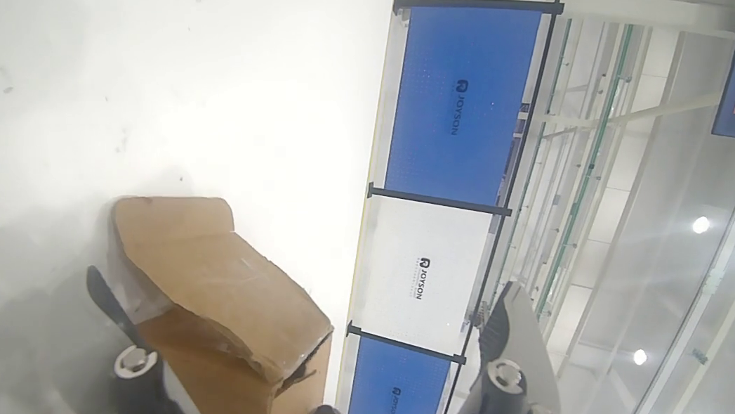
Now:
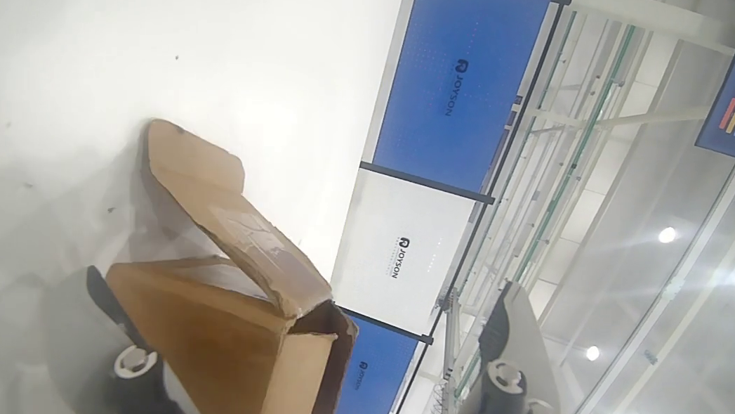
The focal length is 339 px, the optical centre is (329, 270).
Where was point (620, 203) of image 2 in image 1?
[645, 198]
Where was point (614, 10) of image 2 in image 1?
[609, 13]
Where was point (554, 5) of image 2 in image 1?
[546, 16]
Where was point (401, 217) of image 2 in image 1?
[419, 237]
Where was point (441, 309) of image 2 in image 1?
[472, 325]
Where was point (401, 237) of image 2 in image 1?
[421, 257]
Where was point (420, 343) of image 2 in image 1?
[453, 363]
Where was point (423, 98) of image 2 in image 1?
[428, 120]
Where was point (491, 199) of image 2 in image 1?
[507, 211]
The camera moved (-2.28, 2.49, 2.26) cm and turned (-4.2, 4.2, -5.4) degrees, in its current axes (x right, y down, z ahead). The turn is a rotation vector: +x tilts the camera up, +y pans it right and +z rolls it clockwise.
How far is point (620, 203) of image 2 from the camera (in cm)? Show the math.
Same point in image 1: (645, 198)
Lens distortion: too large to triangulate
Estimated depth ≈ 367.7 cm
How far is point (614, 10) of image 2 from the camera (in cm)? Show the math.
Same point in image 1: (609, 13)
Lens distortion: too large to triangulate
Estimated depth ≈ 213.5 cm
